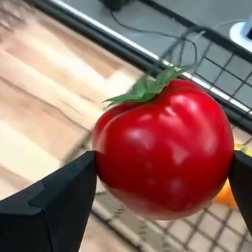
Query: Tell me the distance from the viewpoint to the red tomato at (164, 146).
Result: Somewhere near 86 millimeters.
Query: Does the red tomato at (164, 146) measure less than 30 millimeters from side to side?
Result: No
